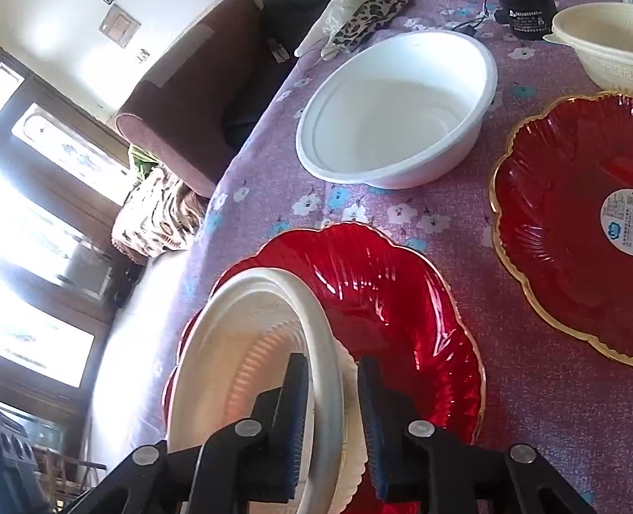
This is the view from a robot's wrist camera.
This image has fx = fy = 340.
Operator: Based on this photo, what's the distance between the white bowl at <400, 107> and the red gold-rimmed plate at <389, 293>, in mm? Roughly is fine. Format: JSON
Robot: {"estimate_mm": 174}
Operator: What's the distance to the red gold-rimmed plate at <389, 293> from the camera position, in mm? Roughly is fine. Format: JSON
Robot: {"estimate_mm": 169}
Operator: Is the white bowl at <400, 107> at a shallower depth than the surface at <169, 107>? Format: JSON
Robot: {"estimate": true}
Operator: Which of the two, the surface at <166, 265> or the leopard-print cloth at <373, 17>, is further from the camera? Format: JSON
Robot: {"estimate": "surface at <166, 265>"}
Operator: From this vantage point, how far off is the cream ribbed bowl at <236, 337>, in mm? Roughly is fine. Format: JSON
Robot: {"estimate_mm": 164}
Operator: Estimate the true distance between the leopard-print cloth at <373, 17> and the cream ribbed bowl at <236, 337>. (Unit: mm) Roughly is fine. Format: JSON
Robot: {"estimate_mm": 477}
